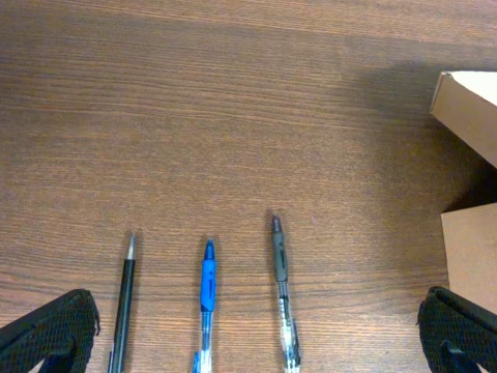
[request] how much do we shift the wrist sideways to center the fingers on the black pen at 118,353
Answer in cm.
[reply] 11.3 centimetres to the left
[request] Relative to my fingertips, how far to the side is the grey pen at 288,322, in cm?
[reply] 2.1 centimetres to the right
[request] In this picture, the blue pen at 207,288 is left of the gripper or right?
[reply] Left
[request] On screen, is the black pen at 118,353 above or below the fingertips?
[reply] Below
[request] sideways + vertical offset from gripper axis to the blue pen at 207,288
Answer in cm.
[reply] 4.5 centimetres to the left and 12.2 centimetres down
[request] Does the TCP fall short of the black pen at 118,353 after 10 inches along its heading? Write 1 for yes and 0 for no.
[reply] 0
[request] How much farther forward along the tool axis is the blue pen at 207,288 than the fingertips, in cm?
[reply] About 13.8 centimetres
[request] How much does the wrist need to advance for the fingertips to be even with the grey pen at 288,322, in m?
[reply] About 0.130 metres
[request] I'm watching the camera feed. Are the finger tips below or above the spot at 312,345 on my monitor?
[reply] Above
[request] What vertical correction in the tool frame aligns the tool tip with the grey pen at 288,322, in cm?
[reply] 15.1 centimetres down
